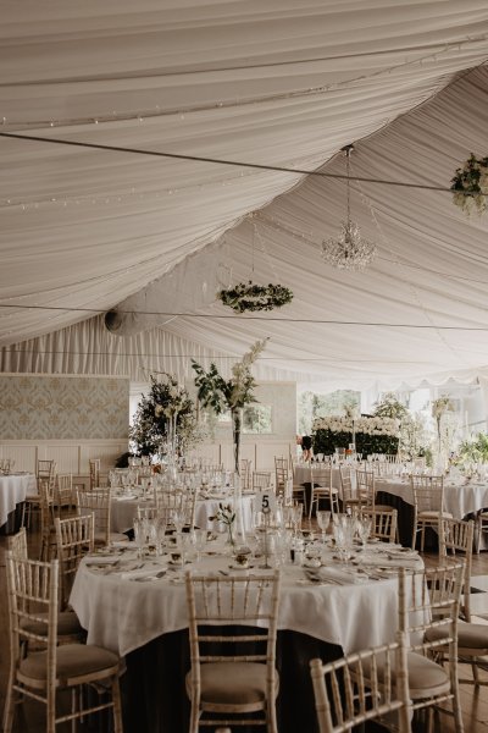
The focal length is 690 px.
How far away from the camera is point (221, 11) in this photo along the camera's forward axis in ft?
8.55

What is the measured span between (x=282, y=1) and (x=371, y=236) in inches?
244

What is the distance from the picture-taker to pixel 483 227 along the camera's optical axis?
23.3 feet

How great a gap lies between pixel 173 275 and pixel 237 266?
1.10 metres

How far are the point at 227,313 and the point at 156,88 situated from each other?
35.1 feet

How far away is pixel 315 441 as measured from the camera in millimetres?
13781

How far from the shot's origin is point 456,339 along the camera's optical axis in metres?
12.1

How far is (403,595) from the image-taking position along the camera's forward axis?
125 inches

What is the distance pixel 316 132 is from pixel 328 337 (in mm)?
8646

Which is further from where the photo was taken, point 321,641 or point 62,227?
point 62,227

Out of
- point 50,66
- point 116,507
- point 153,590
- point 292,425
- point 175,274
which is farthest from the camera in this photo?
point 292,425

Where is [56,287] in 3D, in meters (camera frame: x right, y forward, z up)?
(-2.19, 8.11, 0.92)

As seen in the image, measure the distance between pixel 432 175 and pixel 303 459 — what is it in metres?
8.51

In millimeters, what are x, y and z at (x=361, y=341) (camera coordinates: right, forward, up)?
(2276, 13430, 483)

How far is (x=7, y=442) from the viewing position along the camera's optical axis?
1476cm

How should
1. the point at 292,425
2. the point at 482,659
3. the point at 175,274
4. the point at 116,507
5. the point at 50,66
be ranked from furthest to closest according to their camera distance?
the point at 292,425 > the point at 175,274 > the point at 116,507 > the point at 482,659 > the point at 50,66

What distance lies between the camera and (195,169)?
16.1ft

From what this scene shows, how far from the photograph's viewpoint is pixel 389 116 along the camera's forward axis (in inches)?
236

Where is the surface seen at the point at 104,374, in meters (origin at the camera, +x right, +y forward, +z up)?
(-3.19, 15.85, -0.18)

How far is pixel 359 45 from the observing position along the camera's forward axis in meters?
3.38

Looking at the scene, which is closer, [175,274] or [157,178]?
[157,178]

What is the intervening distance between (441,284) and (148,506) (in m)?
4.83

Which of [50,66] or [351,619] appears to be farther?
[351,619]
